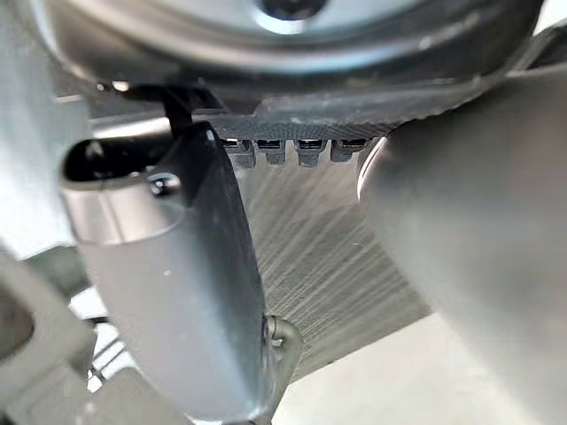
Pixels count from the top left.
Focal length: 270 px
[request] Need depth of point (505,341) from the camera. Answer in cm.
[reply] It's roughly 12.4 cm from the lens.
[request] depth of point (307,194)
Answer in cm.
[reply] About 78.3 cm from the camera.
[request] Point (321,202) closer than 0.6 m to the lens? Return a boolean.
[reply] False
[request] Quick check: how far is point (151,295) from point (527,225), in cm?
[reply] About 13.4 cm apart.
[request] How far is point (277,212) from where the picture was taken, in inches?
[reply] Approximately 33.6 in.
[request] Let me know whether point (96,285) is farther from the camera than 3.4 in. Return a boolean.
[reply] False
